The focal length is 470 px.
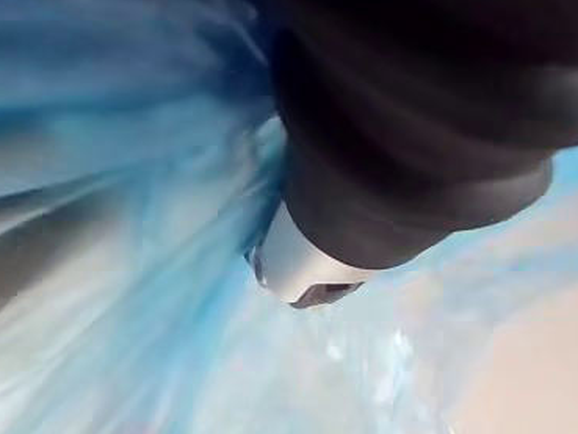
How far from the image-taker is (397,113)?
72 millimetres

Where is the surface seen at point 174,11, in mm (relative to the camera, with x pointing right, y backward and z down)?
(-23, -95, -41)

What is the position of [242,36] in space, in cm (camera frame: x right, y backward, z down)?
(-1.0, -9.7, -3.7)

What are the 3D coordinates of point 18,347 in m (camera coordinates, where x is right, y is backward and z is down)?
(-0.082, -0.147, 0.039)

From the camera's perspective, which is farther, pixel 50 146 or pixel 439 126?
pixel 50 146

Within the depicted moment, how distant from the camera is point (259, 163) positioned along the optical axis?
0.122 metres

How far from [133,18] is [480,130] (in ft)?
0.233

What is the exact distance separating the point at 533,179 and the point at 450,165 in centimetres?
2.0

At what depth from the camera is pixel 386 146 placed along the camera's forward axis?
0.078m

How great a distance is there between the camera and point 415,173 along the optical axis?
7.9cm

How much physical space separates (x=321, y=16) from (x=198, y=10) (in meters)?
0.038

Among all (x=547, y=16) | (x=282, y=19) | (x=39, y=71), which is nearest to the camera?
(x=547, y=16)

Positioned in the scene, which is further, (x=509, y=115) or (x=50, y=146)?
(x=50, y=146)

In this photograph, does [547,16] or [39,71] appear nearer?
[547,16]

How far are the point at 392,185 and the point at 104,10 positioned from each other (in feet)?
0.216

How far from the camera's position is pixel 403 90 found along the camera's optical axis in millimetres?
67

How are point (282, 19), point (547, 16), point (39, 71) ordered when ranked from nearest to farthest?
point (547, 16) < point (282, 19) < point (39, 71)

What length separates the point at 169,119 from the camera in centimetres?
11.7

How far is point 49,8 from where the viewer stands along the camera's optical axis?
3.60 inches

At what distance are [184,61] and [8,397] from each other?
0.128 metres

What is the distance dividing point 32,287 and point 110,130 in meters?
0.056

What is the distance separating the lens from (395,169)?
0.080m

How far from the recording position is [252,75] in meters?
0.105
